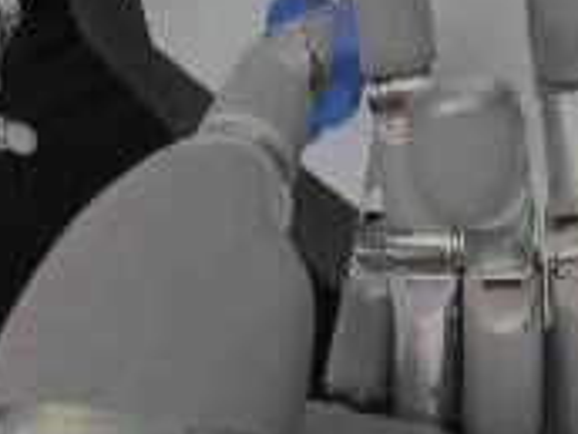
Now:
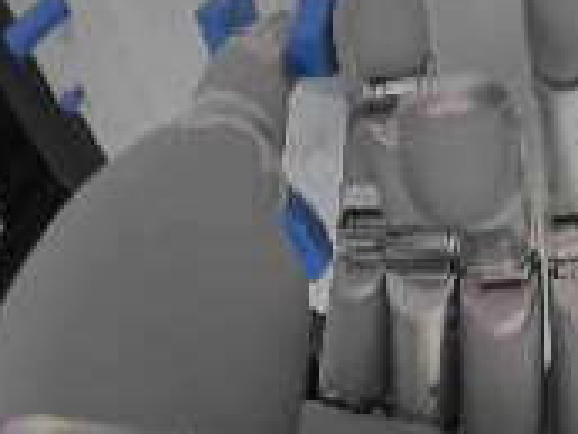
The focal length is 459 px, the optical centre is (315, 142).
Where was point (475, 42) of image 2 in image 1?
out of view
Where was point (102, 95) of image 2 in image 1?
out of view
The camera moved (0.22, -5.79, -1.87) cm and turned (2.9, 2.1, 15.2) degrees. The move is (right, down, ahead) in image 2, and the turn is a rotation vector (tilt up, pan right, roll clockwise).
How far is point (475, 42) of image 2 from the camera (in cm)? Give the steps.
Match in image 1: out of view, so can't triangulate
Depth: about 13.1 cm
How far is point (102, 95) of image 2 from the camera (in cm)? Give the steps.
Match in image 1: out of view, so can't triangulate
Depth: about 28.7 cm
